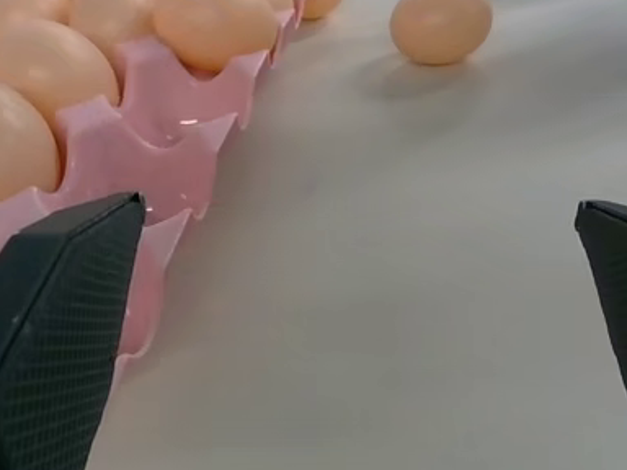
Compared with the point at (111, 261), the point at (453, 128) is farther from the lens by 16.1 cm.
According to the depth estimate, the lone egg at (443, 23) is 25.2 cm from the camera.
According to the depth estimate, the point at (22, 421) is 6.4 cm from the camera.
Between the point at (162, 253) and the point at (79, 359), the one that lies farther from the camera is the point at (162, 253).
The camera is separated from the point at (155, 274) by 16.9 cm.
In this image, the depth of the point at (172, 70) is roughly 21.6 cm.
